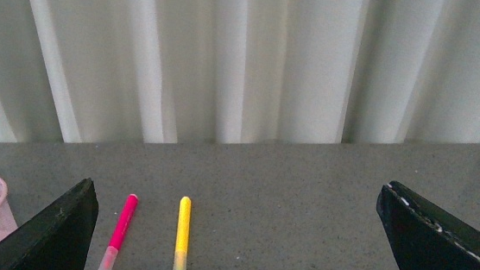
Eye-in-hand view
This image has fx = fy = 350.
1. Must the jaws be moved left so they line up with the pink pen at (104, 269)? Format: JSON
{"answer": true}
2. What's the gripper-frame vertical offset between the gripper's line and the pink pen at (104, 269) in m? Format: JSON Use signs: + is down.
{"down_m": 0.30}
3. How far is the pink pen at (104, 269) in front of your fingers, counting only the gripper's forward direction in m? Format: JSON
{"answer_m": 0.18}
